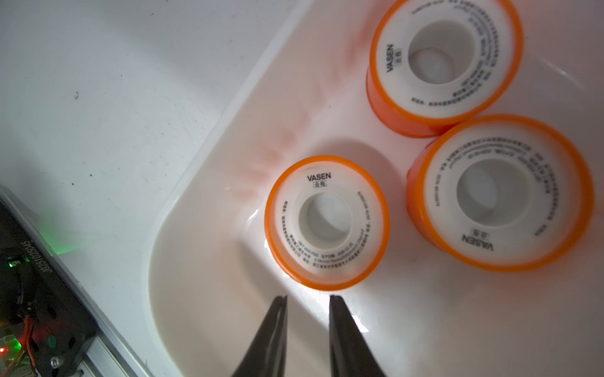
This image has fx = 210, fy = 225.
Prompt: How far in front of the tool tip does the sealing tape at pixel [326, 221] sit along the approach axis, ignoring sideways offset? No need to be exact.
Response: The sealing tape at pixel [326, 221] is 2 inches ahead.

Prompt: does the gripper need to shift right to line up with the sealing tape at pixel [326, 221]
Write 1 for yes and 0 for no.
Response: 1

